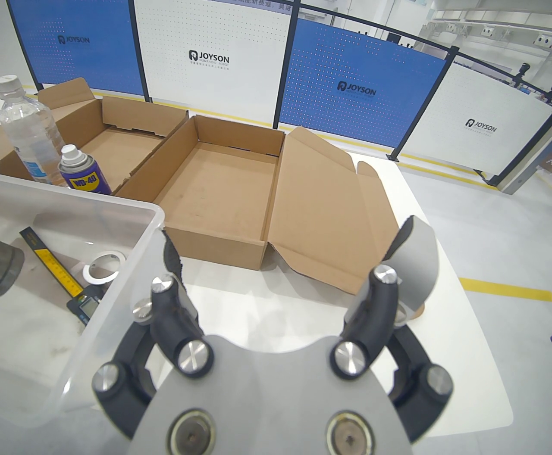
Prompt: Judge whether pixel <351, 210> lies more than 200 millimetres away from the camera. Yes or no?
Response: Yes

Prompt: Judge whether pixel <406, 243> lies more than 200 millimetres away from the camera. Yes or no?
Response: No

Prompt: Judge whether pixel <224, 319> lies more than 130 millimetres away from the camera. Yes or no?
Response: Yes

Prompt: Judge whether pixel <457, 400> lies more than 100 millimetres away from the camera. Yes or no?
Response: Yes

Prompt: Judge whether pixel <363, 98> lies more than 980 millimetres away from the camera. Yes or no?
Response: Yes

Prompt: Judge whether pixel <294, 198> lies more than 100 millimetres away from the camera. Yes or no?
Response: Yes

